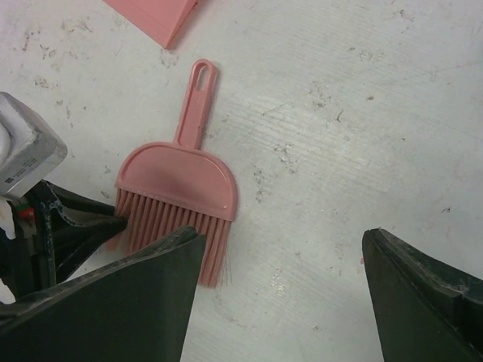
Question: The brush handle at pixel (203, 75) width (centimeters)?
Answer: That'd be about 2.6 centimeters.

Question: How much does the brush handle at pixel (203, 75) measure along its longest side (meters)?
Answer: around 0.081 meters

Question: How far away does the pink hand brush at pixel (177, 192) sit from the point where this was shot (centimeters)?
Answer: It's roughly 32.3 centimeters from the lens.

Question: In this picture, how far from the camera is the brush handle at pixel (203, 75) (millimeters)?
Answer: I'd say 324 millimeters.

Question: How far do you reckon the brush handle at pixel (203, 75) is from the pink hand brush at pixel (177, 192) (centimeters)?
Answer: Estimated: 11.0 centimeters.

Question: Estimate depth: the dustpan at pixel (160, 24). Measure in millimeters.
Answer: Somewhere near 336 millimeters.

